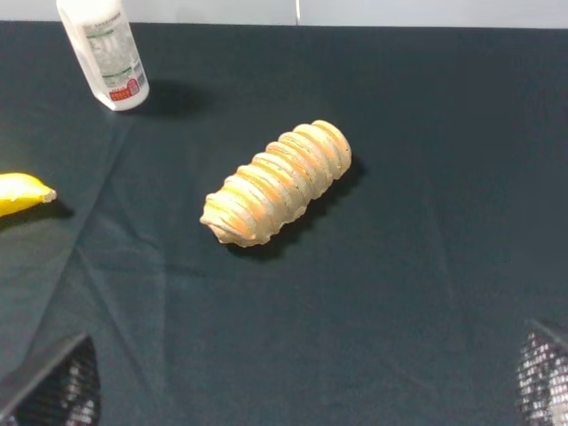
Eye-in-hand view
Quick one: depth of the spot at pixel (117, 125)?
approx. 551 millimeters
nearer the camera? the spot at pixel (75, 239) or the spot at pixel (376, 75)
the spot at pixel (75, 239)
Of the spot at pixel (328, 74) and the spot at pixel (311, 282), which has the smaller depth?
the spot at pixel (311, 282)
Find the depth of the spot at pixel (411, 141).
approx. 523 millimeters
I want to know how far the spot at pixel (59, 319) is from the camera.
approx. 413 millimeters
